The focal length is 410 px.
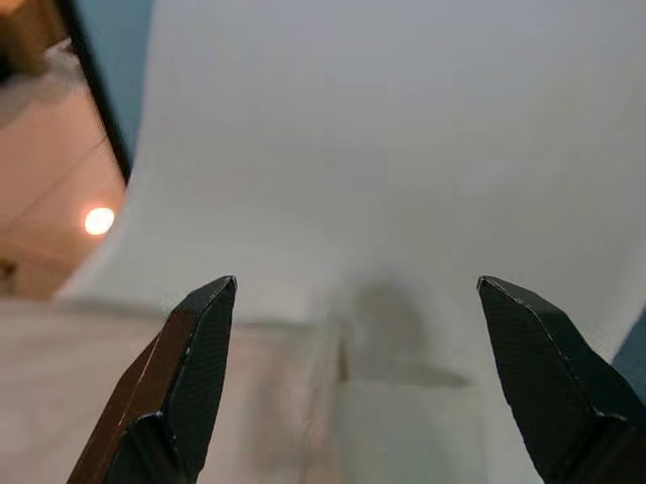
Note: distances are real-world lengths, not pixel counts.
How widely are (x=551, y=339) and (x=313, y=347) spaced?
224 mm

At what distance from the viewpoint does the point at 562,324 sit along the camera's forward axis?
0.272ft

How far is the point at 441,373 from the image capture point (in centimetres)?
27.3

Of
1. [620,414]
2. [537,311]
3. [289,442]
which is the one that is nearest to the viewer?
[620,414]

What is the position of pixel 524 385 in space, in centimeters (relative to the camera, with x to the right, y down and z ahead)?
(4.3, 3.2, 8.9)

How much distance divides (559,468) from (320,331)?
221 millimetres

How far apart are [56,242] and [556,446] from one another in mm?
1011

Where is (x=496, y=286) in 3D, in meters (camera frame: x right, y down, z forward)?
(0.044, 0.013, 0.105)

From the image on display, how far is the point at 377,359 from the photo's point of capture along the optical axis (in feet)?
0.92

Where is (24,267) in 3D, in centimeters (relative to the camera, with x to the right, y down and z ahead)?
(-60.9, 6.3, 84.3)

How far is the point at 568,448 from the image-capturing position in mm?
74

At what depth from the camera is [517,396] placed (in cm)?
9.2

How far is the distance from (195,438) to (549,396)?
6.8cm

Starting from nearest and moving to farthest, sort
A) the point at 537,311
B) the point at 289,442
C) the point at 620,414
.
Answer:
1. the point at 620,414
2. the point at 537,311
3. the point at 289,442

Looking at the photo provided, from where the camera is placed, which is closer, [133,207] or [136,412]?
[136,412]

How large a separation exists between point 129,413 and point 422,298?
0.742 feet

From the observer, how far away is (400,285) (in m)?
0.28

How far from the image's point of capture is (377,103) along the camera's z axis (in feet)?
0.80

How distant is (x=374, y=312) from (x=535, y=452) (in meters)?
0.20

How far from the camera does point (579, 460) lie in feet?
0.24

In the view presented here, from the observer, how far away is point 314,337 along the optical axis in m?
0.29

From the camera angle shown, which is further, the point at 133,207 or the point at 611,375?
the point at 133,207

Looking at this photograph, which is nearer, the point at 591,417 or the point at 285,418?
the point at 591,417
